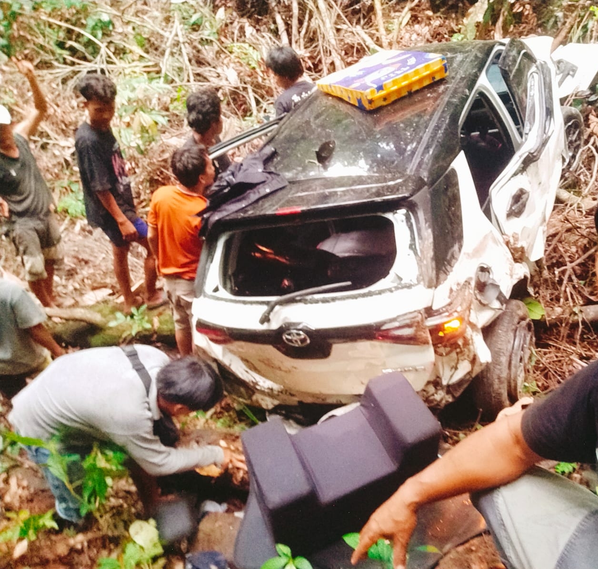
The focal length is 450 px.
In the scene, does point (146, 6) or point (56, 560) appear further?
point (146, 6)

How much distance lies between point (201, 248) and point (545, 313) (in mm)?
2364

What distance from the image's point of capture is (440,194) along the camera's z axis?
2.09 meters

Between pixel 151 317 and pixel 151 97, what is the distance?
3048 millimetres

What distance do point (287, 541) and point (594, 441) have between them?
1049 mm

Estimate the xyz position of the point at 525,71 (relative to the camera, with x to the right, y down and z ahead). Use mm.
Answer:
(1619, -1526, 3197)

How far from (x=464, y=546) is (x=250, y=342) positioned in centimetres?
123

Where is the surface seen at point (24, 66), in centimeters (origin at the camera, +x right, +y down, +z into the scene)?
(-197, -157, 322)

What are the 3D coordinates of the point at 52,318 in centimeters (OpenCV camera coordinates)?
(-190, 26, 344)

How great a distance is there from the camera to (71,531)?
2393 mm

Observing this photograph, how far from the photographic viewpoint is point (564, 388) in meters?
1.20

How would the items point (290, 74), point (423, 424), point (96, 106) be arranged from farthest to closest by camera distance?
point (290, 74) > point (96, 106) > point (423, 424)

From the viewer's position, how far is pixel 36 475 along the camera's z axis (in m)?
2.76

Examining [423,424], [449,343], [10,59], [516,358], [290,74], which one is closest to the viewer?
[423,424]

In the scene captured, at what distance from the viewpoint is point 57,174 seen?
206 inches

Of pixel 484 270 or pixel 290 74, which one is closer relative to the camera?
pixel 484 270

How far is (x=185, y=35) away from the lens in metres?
5.96

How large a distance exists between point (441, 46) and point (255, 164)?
173cm

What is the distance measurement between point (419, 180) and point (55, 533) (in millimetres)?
2635

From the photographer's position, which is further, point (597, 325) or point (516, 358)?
point (597, 325)

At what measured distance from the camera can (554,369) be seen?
9.47 feet

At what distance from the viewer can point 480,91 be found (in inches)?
104

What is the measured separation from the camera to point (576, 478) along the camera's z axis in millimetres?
2320
